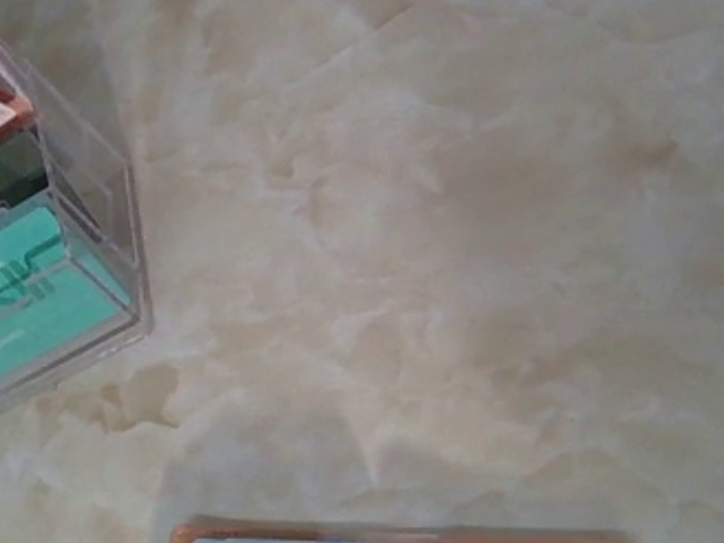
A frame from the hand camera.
the point at (583, 91) depth: 12.3 inches
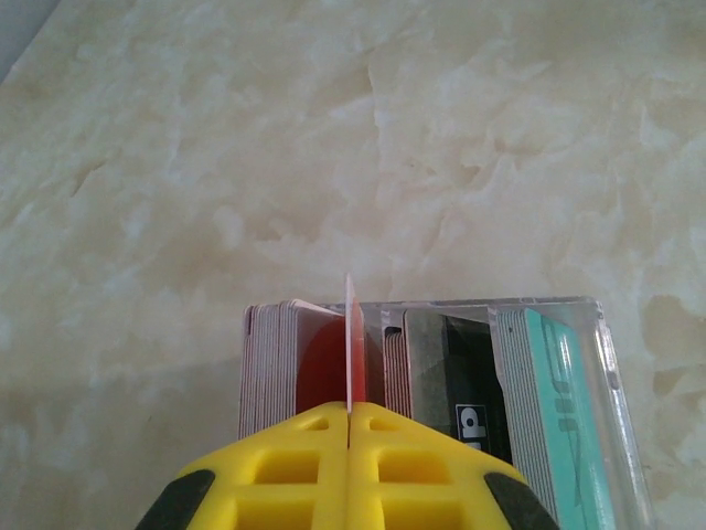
the point at (108, 101) depth: 10.8 inches
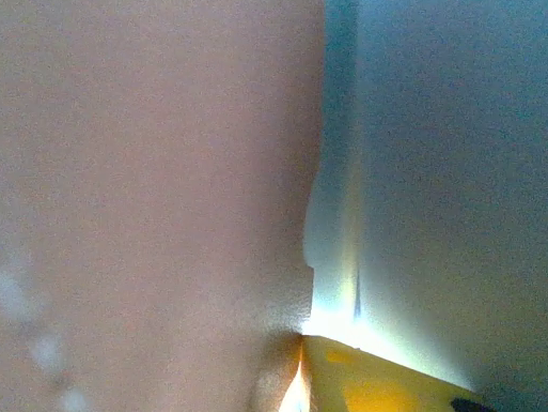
the point at (250, 378) depth: 3.3 inches
